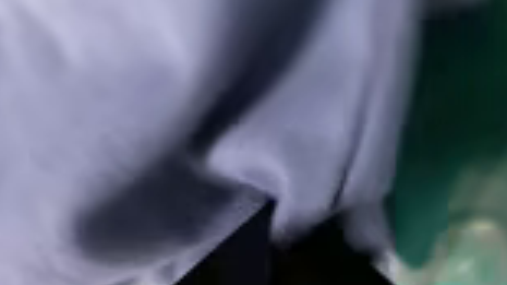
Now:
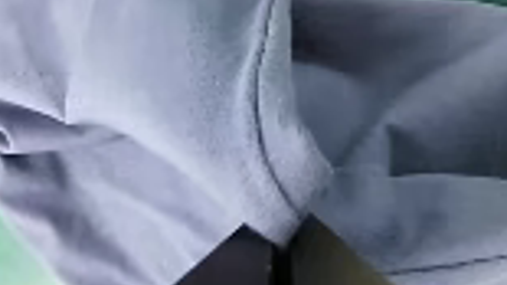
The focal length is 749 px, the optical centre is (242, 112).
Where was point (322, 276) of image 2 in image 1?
on the gripper
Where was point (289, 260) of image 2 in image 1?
on the gripper
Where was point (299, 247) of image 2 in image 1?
on the gripper
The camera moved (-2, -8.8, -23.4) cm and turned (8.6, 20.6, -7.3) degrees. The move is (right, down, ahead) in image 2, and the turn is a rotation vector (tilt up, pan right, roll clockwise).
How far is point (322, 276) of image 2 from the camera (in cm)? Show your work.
Match in image 1: it moves with the camera, so can't triangulate
Depth by eye ≈ 12.7 cm
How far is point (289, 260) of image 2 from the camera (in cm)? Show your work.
Match in image 1: it moves with the camera, so can't triangulate
Depth by eye ≈ 14.1 cm
